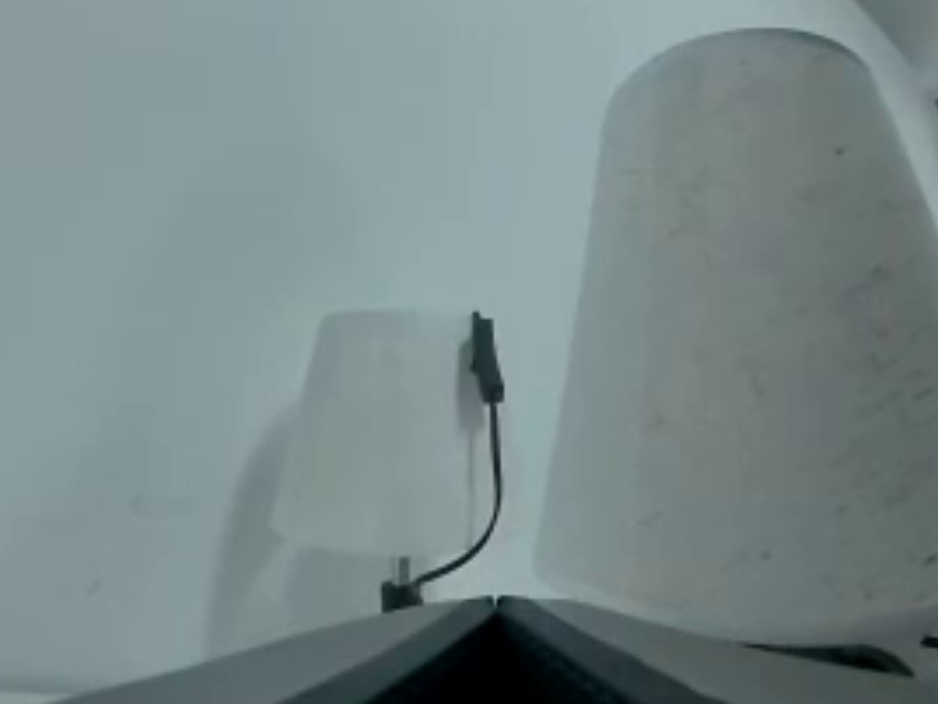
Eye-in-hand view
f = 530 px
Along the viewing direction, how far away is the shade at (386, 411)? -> 33.3 centimeters.
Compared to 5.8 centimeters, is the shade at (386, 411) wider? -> Yes.
